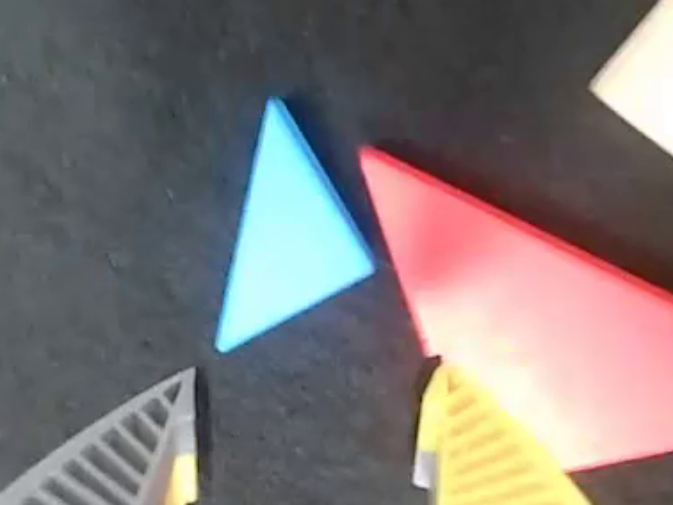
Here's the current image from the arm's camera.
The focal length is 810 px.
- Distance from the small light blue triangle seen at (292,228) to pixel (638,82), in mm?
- 61 mm.
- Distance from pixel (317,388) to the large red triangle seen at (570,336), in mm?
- 49 mm.
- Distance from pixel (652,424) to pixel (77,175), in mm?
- 116 mm.
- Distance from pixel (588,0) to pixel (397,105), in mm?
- 34 mm.
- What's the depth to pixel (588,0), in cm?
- 13.7 cm.
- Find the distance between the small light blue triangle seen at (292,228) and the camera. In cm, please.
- 14.8 cm.
